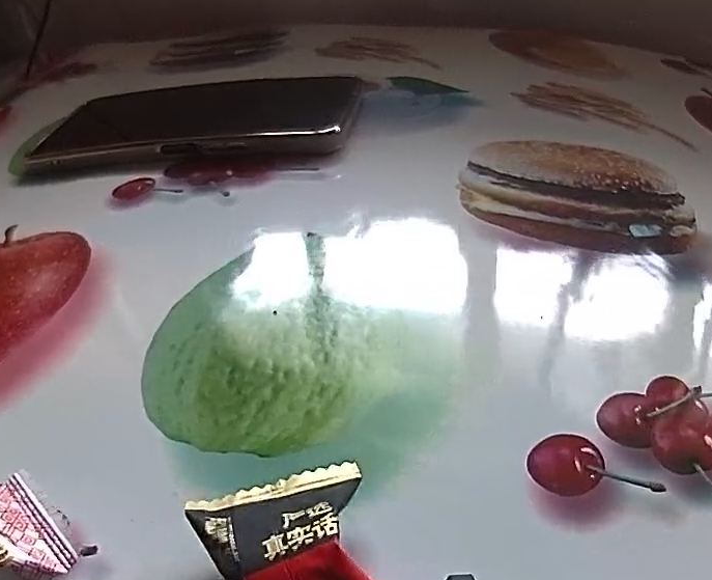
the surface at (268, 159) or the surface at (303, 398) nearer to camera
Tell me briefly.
The surface at (303, 398), I think.

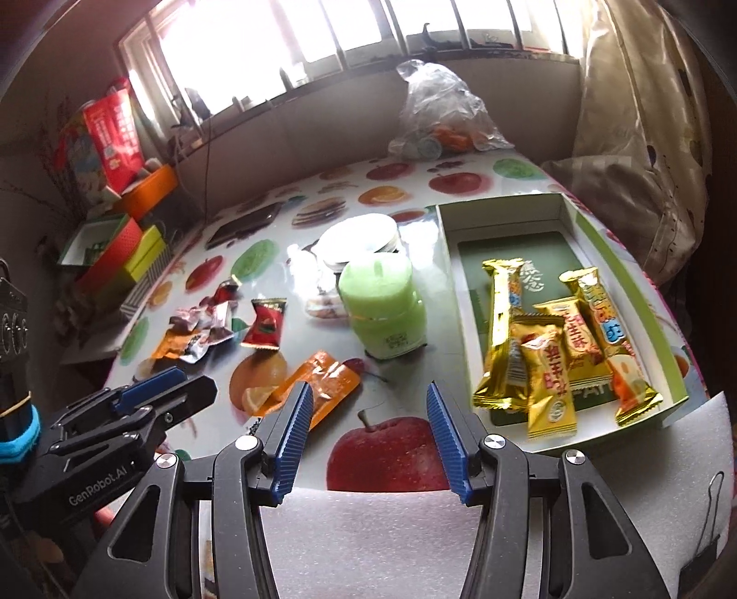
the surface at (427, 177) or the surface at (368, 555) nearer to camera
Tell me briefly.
The surface at (368, 555), I think.

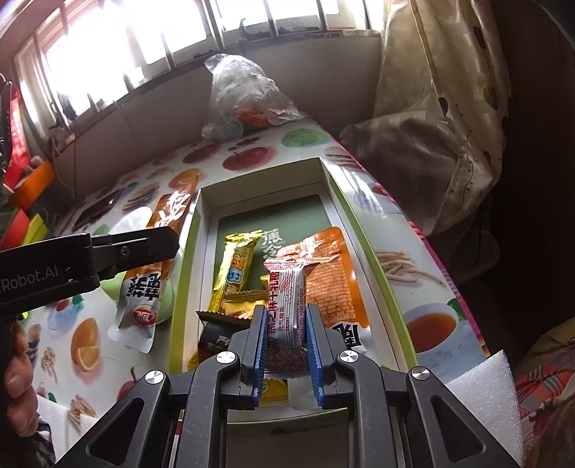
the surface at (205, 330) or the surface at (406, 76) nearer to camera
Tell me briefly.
The surface at (205, 330), I think.

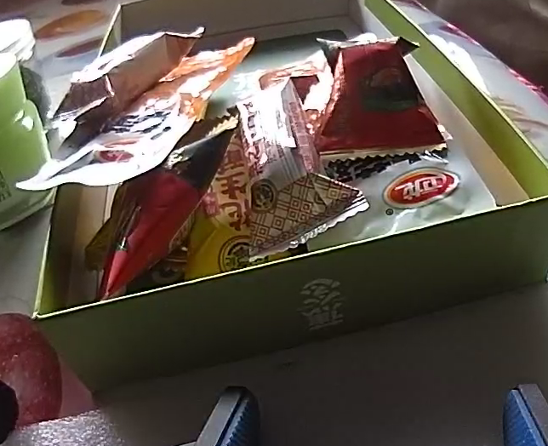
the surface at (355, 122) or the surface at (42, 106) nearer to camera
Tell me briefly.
The surface at (355, 122), I think.

